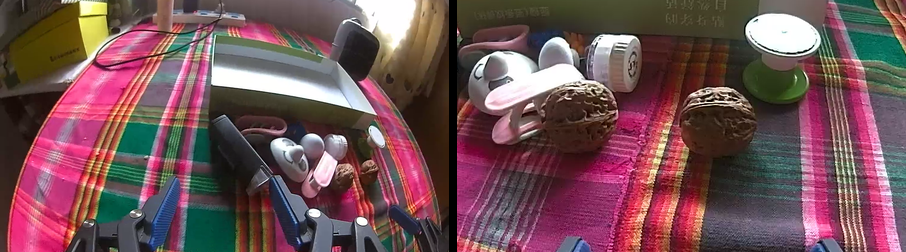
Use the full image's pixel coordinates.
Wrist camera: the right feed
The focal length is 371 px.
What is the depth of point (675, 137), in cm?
15.7
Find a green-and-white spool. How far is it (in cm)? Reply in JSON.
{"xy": [782, 53], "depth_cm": 14.7}
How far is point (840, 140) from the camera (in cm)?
15.6
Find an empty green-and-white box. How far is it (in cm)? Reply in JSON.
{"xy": [610, 10], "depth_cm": 19.5}
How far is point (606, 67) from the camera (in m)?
0.159
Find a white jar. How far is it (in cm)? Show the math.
Position in the image: (616, 62)
Edges: (585, 60), (641, 65)
Span in pixels = sqrt((641 - 585)^2 + (65 - 60)^2) = 56 px
Actual span: about 2.6 cm
Depth = focal length * actual span / span in pixels = 371 * 2.6 / 56 = 17.2 cm
